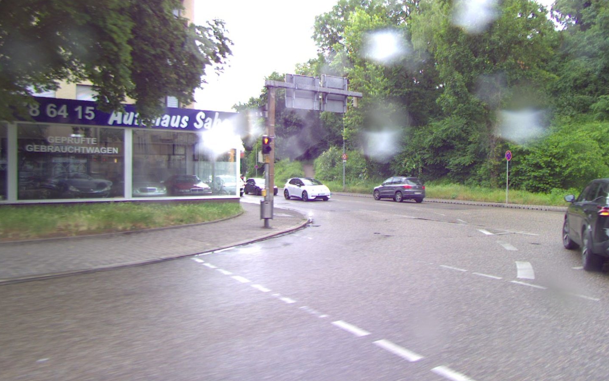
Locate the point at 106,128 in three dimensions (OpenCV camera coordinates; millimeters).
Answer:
(-9470, -2858, 20117)

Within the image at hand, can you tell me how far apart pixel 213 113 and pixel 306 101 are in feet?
21.2

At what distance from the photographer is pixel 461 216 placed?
16385 millimetres

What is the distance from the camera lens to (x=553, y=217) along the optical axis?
52.8 feet

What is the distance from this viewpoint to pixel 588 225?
6.67 metres

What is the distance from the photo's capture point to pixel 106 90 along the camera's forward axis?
14.9 metres

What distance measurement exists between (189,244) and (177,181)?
433 inches

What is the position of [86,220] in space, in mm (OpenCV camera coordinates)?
(-5534, 722, 10787)

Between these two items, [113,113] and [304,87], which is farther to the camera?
[304,87]

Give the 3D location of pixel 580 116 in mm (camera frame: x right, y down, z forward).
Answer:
(23484, -6073, 35380)

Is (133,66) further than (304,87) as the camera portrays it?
No

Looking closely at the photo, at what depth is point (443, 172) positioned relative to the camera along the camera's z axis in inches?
1467

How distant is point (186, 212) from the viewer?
44.3 ft

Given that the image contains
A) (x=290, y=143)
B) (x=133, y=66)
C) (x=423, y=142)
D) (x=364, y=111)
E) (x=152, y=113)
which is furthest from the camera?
(x=290, y=143)

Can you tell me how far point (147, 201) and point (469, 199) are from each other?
66.9 ft

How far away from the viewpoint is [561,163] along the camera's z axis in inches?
1059

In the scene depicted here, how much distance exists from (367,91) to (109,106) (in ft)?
84.1

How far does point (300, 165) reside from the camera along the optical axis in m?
61.5

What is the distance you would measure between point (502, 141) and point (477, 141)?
6.09 feet

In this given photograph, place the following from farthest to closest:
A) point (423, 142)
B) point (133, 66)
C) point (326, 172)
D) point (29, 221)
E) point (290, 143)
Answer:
point (290, 143)
point (326, 172)
point (423, 142)
point (133, 66)
point (29, 221)

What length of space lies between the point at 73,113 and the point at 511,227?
1639 centimetres

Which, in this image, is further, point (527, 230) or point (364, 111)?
point (364, 111)

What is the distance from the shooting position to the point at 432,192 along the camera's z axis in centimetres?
3201
